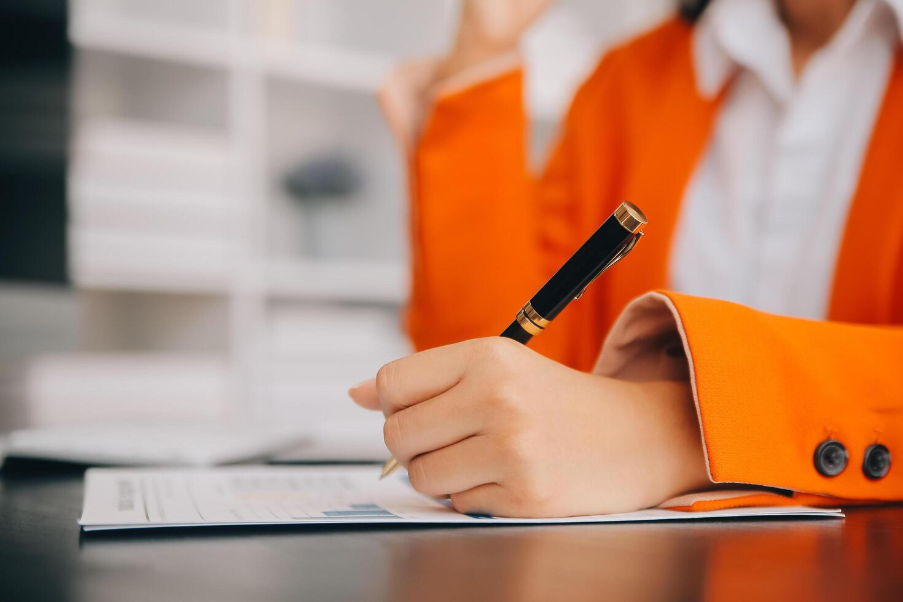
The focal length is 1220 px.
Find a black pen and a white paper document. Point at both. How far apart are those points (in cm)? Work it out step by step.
Black pen: pixel (572, 278), depth ≈ 43.8 cm
White paper document: pixel (311, 498), depth ≈ 45.3 cm
Difference across the image ≈ 12.5 cm
Depth difference = 45.3 - 43.8 = 1.5 cm
Straight-line distance = sqrt(difference across the image^2 + depth difference^2) = sqrt(12.5^2 + 1.5^2) = 12.6 cm
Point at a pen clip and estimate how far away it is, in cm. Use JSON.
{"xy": [614, 260], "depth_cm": 43.4}
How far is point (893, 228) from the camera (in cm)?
64.1
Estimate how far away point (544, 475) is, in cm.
41.5
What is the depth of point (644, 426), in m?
0.446
